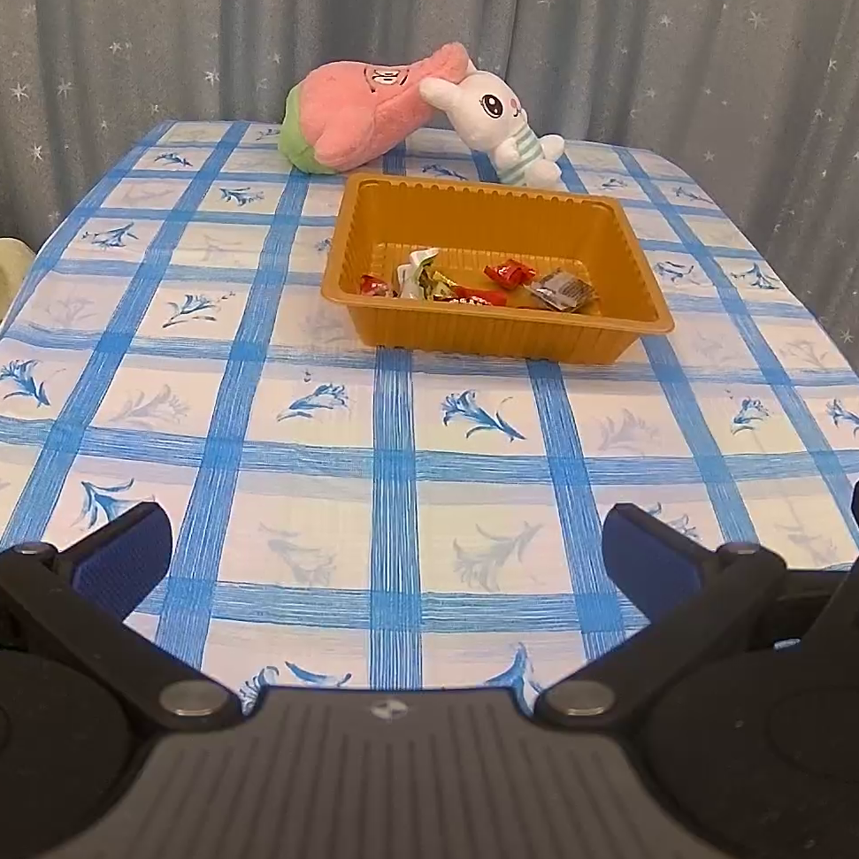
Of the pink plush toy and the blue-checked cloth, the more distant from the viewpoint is the pink plush toy.
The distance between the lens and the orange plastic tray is 60.7 cm.
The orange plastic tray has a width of 27.5 cm.
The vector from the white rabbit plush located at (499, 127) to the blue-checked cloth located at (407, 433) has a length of 42.0 cm.
